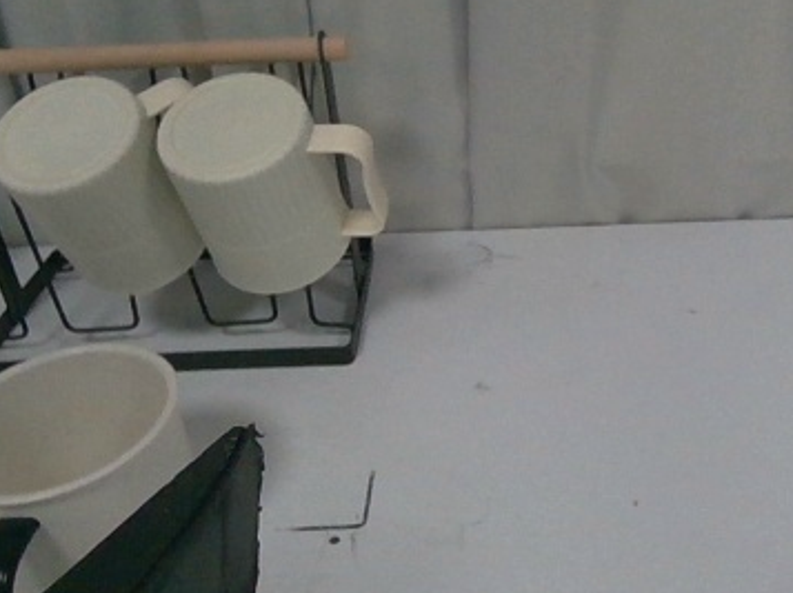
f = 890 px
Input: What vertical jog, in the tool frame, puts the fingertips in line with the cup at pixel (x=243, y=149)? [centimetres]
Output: down: 10.9 centimetres
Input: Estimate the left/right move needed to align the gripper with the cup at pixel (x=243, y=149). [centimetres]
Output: left: 13.9 centimetres
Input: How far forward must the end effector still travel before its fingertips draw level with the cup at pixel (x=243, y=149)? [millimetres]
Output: 312 millimetres
